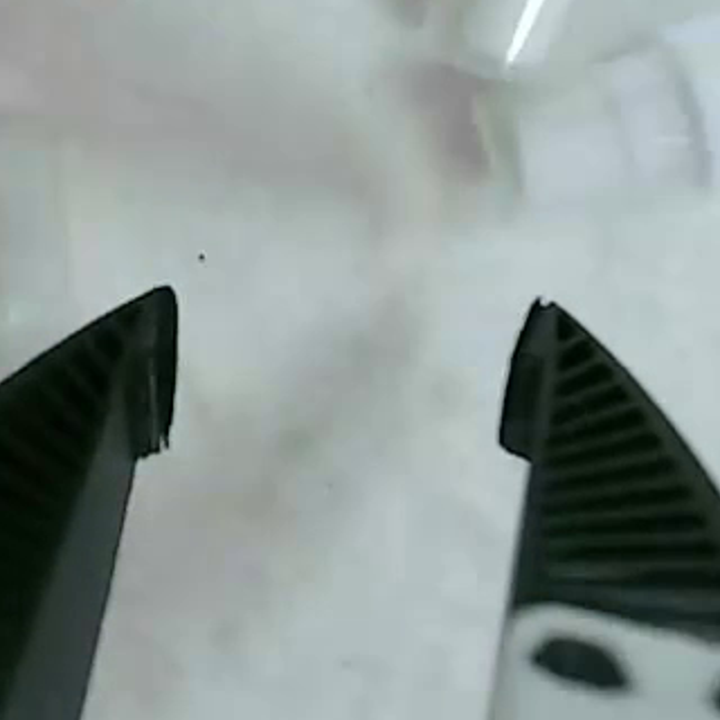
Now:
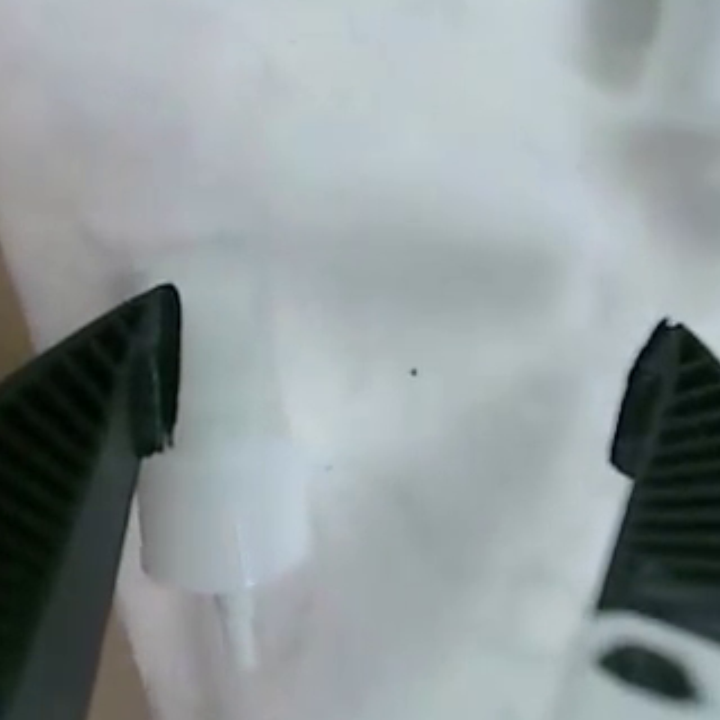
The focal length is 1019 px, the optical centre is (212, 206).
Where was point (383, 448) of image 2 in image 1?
hidden
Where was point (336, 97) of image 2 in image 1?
out of view
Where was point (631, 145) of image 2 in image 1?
[409, 77]
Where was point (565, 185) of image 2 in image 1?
[351, 105]
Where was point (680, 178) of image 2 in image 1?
[446, 112]
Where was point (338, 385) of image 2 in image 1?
[135, 260]
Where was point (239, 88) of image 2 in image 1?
out of view
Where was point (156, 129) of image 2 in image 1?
out of view
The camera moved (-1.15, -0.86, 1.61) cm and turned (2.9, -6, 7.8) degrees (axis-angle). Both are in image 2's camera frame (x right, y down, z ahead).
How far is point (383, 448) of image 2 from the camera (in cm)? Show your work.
Match in image 1: hidden, so can't triangulate
Depth ≈ 14.8 cm
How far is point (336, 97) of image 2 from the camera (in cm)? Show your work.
Match in image 1: out of view, so can't triangulate
Depth ≈ 13.5 cm
